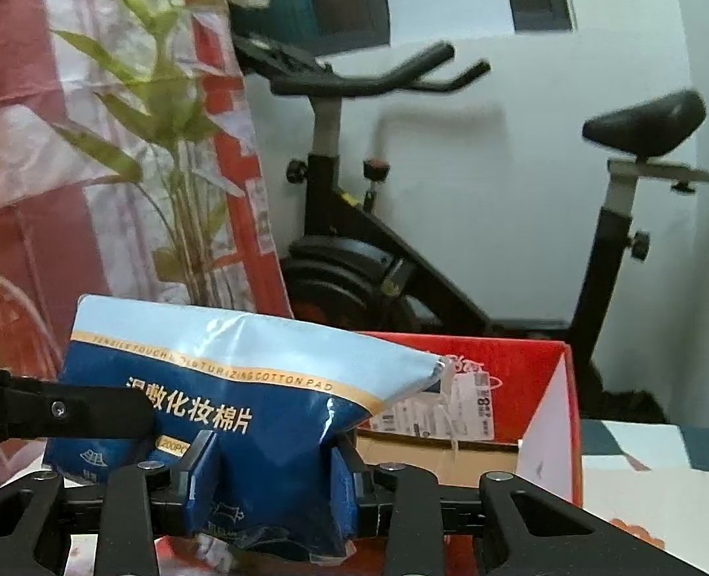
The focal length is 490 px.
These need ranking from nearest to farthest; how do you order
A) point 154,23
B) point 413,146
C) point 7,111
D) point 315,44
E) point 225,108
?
point 7,111 → point 154,23 → point 225,108 → point 413,146 → point 315,44

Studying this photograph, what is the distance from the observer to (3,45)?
1.365 ft

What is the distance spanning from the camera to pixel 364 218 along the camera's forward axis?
3.172ft

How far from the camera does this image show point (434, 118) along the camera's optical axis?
1.103 metres

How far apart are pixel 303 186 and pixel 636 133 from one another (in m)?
0.712

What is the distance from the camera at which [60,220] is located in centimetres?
52.4

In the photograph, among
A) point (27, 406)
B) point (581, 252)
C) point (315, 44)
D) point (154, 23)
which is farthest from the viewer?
point (315, 44)

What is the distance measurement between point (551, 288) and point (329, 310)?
538mm

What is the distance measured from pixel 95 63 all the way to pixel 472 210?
0.867 meters

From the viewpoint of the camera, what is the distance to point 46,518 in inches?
2.65

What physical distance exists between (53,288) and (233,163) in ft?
1.316

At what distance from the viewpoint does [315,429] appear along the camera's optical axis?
0.459 ft

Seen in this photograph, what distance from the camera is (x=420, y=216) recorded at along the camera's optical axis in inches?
47.10

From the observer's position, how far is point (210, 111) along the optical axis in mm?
761

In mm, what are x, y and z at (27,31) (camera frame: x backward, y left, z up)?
(-444, 383, 334)

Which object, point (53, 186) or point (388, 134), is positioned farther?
point (388, 134)

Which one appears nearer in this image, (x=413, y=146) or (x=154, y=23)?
(x=154, y=23)

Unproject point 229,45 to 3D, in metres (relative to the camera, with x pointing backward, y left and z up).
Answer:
(-0.782, 0.207, 0.441)

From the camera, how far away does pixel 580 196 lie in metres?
1.019

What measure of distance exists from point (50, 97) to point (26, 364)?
33.8 centimetres

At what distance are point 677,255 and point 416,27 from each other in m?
0.846

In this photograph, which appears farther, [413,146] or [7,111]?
[413,146]

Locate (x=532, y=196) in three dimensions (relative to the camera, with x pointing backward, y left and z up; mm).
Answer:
(-1069, -415, 214)
